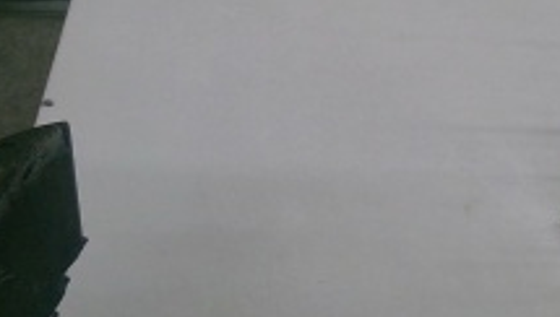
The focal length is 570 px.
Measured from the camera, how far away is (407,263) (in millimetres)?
186

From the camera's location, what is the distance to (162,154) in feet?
0.673

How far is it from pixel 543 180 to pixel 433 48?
0.262ft

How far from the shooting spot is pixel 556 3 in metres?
0.295

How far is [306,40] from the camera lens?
255 mm

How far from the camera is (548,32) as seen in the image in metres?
0.277

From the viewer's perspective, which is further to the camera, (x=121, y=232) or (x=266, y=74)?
(x=266, y=74)

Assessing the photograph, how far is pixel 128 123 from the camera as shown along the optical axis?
21.3cm

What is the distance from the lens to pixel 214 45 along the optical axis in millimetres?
248

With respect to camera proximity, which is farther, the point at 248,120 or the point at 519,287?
the point at 248,120

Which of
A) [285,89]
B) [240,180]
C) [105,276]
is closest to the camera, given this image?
[105,276]

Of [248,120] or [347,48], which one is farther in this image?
[347,48]

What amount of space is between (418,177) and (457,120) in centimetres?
3.7

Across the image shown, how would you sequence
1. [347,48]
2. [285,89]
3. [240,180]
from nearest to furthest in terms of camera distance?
1. [240,180]
2. [285,89]
3. [347,48]

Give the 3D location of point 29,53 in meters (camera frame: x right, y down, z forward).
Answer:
(-0.553, -0.233, 1.226)

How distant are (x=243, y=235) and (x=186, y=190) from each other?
26mm

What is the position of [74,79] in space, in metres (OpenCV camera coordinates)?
(-0.084, -0.032, 0.227)

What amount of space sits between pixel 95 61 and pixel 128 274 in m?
0.103

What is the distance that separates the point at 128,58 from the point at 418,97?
4.84 inches

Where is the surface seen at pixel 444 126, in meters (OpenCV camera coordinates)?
(0.066, -0.013, 0.229)

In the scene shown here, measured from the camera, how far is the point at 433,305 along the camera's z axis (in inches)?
6.97

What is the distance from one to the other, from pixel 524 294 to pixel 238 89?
128 mm

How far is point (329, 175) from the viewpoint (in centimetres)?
20.7
